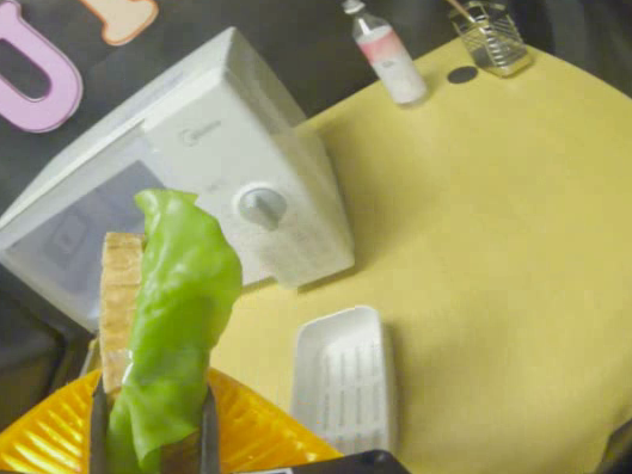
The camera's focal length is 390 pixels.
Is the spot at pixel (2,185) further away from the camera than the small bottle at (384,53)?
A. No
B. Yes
B

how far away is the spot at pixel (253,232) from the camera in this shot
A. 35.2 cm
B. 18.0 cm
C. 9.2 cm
A

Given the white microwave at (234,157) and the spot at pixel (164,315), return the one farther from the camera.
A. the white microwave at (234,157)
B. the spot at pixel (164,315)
A

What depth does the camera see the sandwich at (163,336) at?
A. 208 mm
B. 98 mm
B

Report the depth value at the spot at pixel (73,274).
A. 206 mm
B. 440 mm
B

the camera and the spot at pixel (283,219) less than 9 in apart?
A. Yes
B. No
B

